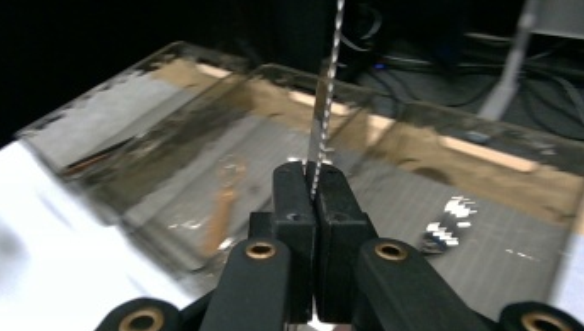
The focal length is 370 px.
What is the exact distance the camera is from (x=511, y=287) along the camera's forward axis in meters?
0.305

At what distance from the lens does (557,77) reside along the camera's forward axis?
1571 millimetres

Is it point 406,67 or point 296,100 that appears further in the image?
point 406,67

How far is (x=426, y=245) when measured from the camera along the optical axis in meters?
0.339

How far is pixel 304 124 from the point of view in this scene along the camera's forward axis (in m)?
0.476

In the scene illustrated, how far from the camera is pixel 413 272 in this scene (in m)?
0.065

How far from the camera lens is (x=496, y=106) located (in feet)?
4.820

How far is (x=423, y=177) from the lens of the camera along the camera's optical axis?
1.303 ft

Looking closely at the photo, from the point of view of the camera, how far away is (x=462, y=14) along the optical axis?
132.1 cm

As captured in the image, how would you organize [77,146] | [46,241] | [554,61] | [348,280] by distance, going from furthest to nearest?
[554,61], [77,146], [46,241], [348,280]

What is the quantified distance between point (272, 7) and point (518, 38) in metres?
0.921

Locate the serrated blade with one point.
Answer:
(330,70)

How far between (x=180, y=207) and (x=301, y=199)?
1.133 ft

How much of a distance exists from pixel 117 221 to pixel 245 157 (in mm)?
168

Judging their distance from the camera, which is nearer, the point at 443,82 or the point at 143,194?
the point at 143,194

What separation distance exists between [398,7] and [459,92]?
48.8 centimetres

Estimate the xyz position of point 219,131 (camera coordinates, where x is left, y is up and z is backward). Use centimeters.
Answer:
(9.2, 4.3, -46.4)

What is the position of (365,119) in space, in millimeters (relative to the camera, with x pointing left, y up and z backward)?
(-78, 49, -400)
